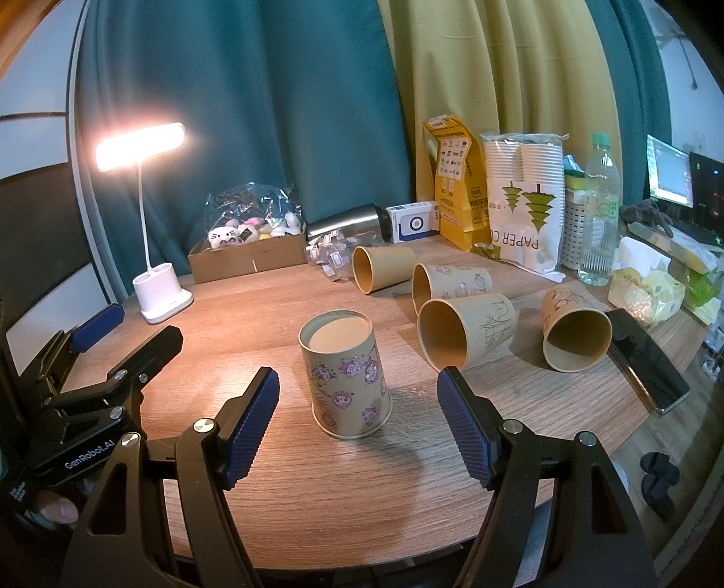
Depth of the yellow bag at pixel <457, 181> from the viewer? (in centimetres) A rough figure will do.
46 centimeters

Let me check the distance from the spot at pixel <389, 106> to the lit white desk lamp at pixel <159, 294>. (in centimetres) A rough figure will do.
60 centimeters

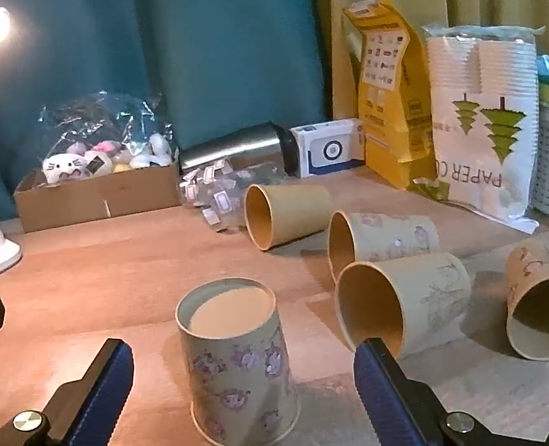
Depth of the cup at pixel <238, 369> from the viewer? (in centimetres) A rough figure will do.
18 centimeters

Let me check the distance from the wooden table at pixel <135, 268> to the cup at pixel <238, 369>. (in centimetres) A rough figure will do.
26 centimeters

